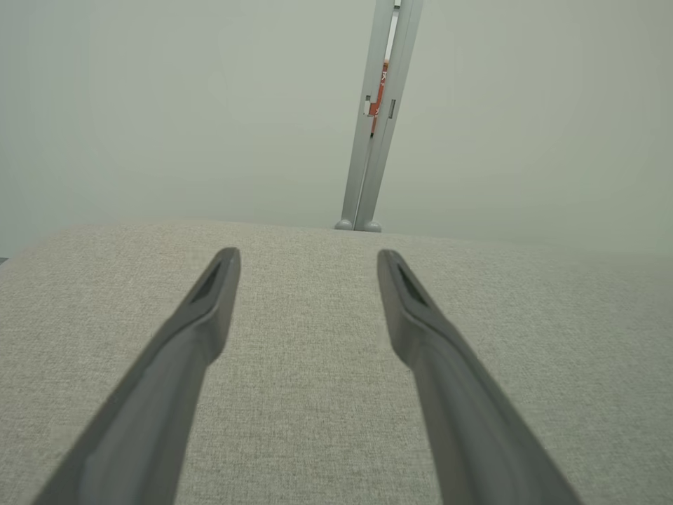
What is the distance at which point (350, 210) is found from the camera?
773 millimetres

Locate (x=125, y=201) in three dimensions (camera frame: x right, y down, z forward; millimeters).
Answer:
(-456, -110, 691)

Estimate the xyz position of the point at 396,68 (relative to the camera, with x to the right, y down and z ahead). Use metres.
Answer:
(0.109, -0.339, 0.631)

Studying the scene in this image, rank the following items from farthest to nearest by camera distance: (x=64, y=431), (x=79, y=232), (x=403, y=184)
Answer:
(x=403, y=184)
(x=79, y=232)
(x=64, y=431)

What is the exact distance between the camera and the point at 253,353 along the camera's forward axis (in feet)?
0.82

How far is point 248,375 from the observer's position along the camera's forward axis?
0.23 meters

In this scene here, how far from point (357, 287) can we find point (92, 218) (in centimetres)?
67.8

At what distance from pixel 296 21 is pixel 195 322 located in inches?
25.49

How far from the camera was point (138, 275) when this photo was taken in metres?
0.31

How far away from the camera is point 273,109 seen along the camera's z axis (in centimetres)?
63.9

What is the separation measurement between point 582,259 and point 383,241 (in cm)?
27.4

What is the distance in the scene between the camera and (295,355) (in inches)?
10.08

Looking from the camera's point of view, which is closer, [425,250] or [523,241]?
[425,250]

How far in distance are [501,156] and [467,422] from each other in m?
0.78

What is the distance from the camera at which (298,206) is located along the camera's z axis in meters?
0.75

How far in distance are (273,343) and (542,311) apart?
0.27 metres

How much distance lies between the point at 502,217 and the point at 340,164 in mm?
394

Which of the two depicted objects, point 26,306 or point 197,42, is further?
point 197,42

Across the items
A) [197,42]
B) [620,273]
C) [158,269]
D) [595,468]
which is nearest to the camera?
[595,468]

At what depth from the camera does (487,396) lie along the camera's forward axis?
0.213ft

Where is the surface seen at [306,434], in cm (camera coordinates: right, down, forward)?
(-1.9, 11.1, 21.0)

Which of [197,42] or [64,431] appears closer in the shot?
[64,431]

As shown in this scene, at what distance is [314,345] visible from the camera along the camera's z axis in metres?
0.27
